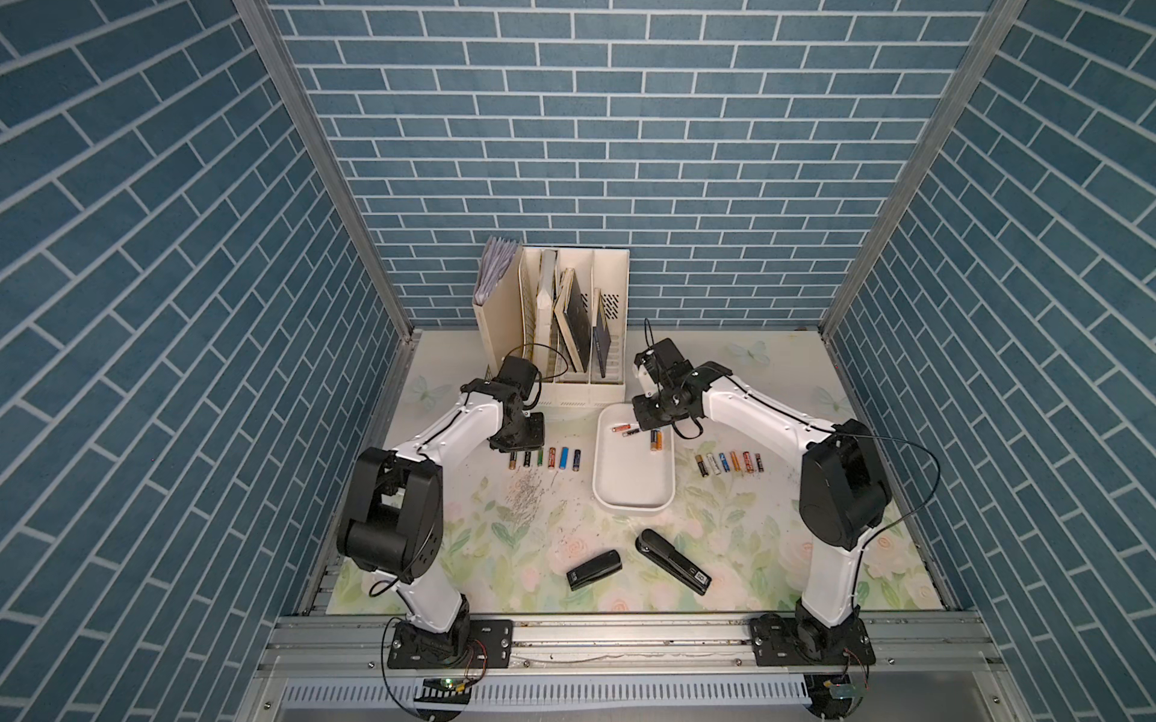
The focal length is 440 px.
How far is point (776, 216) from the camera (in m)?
1.012
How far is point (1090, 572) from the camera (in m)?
0.603
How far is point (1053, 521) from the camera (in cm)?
64.8
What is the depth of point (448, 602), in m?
0.630
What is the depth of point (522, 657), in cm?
74.1
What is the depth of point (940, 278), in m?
0.869
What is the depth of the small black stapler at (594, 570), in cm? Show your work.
Real size ≈ 10.6 cm
Edges: (568, 583), (621, 557)
Size in pixels = √((621 - 568)² + (583 - 557)²) = 59 px
Depth = focal length · real size / size in pixels = 440 · 10.6 / 59 = 79.1 cm
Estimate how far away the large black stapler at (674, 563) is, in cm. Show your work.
Real size ≈ 15.8 cm
Edges: (637, 535), (710, 591)
Size in pixels = √((710 - 637)² + (591 - 535)²) = 92 px
Depth = focal length · real size / size in pixels = 440 · 15.8 / 92 = 75.6 cm
